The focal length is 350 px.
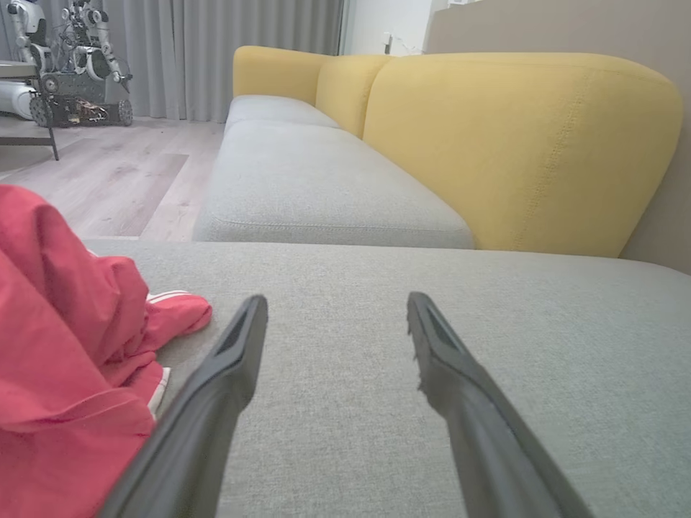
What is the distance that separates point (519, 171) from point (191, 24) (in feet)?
11.22

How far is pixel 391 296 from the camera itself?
0.36m

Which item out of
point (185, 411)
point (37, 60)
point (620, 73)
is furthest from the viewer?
point (37, 60)

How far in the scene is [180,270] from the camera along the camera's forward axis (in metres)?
0.37

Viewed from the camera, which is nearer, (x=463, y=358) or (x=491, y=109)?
(x=463, y=358)

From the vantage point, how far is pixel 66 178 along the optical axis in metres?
1.58

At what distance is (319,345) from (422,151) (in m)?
0.90

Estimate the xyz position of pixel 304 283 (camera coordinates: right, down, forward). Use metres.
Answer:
(-0.042, 0.026, 0.365)

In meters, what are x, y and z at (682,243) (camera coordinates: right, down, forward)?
(0.663, -0.031, 0.687)

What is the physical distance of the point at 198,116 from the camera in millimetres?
3352

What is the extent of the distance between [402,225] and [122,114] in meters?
3.01

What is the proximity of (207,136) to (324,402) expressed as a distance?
2978mm

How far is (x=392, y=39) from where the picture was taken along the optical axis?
2.10m

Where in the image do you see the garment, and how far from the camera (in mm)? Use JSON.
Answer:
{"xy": [4, 345], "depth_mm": 133}

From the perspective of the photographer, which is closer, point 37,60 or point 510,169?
point 510,169

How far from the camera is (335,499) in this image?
185 mm

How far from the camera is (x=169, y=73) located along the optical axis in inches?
123.43

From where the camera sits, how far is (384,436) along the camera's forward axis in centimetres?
22.1
